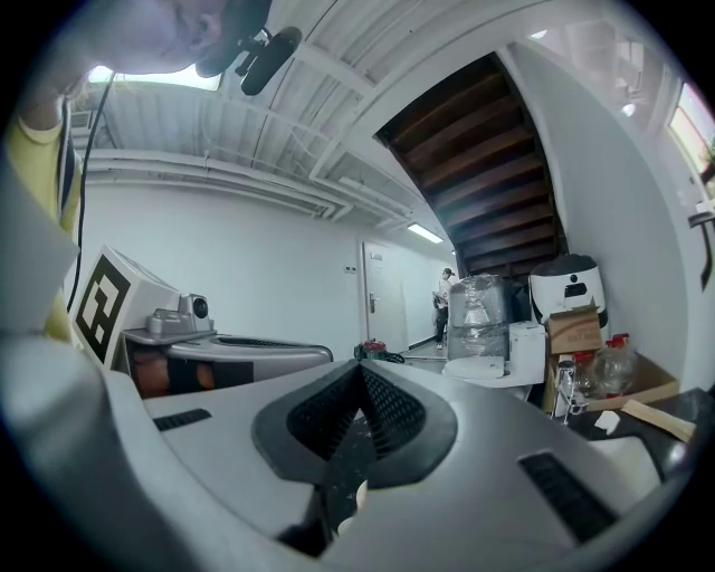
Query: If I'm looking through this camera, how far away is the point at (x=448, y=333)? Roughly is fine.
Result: About 145 centimetres from the camera.
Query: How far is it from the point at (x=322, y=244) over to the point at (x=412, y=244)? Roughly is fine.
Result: My estimate is 228 centimetres.
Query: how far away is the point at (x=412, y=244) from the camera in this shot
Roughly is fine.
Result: It's roughly 377 centimetres from the lens.
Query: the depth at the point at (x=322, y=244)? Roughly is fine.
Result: That's 236 centimetres.
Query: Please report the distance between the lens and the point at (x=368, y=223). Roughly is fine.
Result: Somewhere near 298 centimetres.
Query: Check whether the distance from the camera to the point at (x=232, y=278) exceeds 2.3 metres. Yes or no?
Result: no
